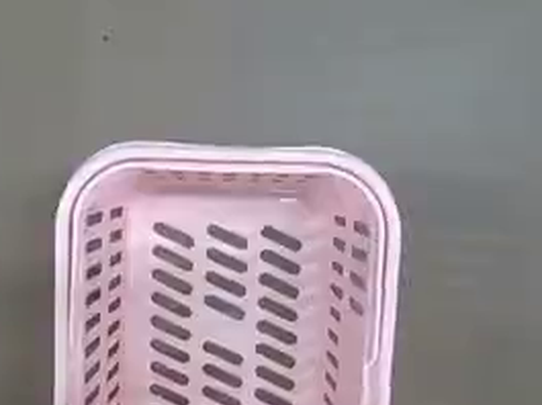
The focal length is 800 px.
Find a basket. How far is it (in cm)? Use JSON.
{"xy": [228, 277], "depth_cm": 61.0}
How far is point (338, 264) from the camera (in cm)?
56.4
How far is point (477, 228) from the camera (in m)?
0.599
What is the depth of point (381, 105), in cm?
58.8
